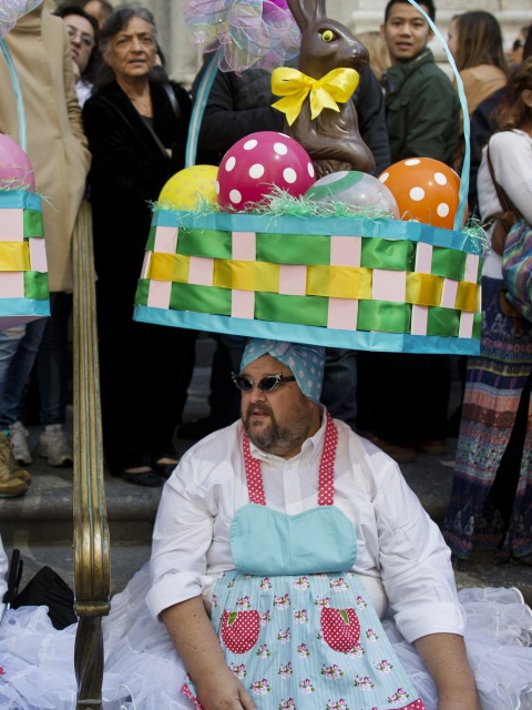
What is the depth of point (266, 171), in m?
2.990
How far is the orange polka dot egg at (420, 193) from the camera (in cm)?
303.9
